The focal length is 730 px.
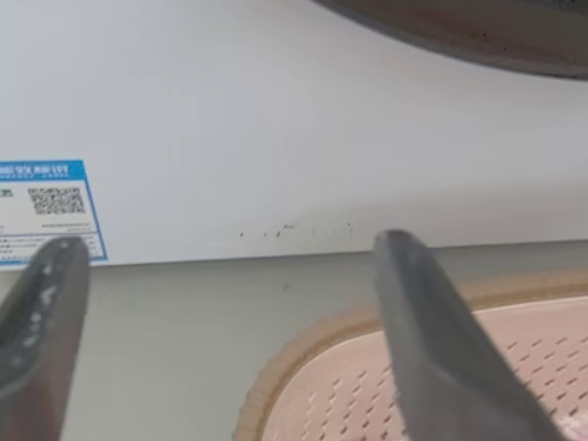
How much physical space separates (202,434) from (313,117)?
205 mm

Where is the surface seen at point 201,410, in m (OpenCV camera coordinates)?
(-0.056, 0.114, 0.435)

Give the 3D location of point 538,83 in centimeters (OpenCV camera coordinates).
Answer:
(11.1, -6.3, 33.6)

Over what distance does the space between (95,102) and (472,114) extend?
17.7 cm

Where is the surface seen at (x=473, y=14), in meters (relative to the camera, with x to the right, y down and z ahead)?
(0.060, -0.069, 0.245)

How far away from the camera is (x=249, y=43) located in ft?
0.960

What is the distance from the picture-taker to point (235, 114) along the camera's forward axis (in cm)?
33.2

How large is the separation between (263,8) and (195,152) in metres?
0.099

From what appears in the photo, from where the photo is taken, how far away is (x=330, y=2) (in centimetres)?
23.2

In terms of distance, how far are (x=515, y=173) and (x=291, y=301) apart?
164 millimetres

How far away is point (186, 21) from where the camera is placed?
10.97 inches

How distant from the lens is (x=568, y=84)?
0.338m

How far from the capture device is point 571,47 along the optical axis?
0.262m

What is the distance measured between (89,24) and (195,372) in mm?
244

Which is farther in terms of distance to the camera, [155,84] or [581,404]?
[581,404]

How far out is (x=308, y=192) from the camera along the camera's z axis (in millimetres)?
398

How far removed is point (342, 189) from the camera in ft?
1.309

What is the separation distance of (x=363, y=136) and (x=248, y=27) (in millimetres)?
96

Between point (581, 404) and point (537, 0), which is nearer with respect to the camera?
point (537, 0)

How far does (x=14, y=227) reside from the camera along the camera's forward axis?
0.398m
